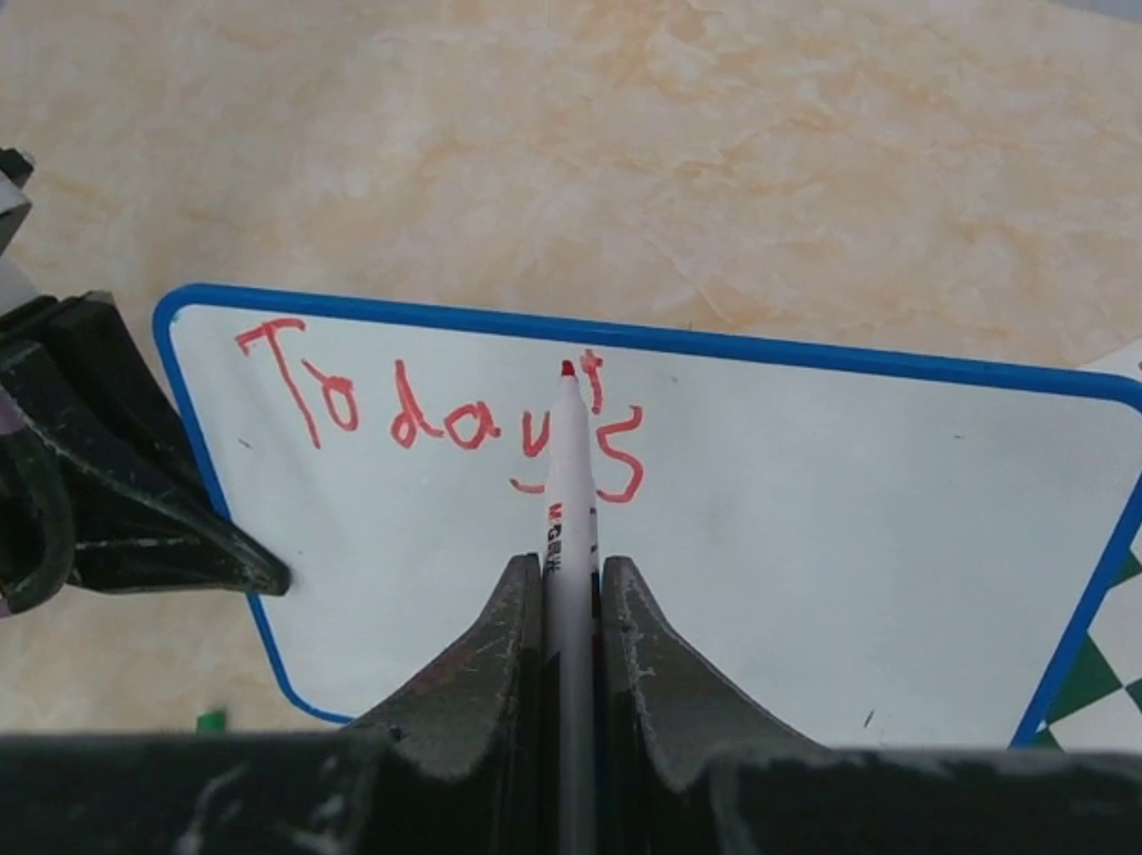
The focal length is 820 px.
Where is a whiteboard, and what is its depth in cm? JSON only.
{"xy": [873, 507], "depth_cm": 24.3}
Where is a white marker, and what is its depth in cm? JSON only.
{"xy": [571, 491], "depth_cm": 15.5}
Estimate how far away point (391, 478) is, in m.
0.280
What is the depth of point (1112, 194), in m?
0.414
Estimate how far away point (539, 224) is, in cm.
45.6
